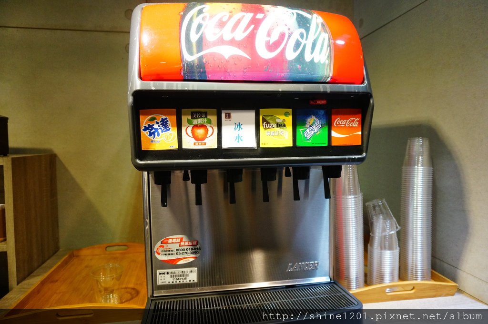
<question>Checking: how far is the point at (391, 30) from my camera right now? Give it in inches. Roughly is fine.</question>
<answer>Roughly 43in.</answer>
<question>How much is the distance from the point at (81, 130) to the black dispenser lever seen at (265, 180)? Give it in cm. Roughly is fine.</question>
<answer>Roughly 72cm.</answer>
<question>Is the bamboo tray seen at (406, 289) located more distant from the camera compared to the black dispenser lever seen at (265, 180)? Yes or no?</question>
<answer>Yes.</answer>
